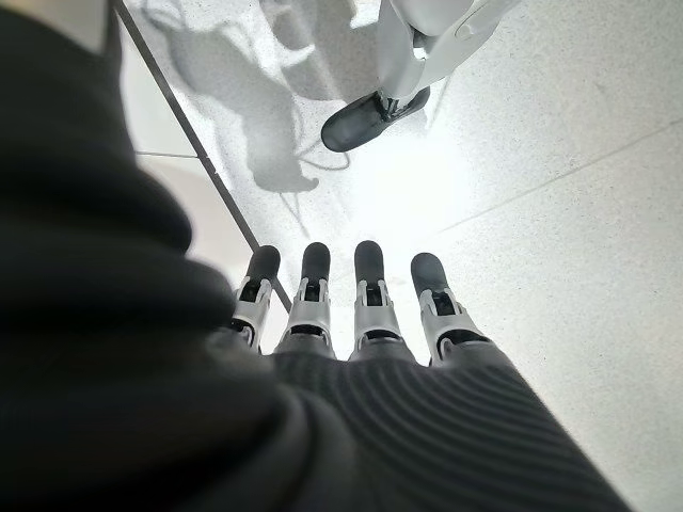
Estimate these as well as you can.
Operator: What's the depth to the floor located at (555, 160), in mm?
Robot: Looks like 484 millimeters.
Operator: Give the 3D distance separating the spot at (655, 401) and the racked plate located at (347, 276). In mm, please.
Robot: There isn't a racked plate in this view.
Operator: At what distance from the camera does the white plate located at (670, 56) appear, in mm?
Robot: There isn't a white plate in this view.
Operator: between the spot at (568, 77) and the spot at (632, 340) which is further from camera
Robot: My answer is the spot at (632, 340).
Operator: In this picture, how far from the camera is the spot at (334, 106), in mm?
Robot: 516 millimeters.
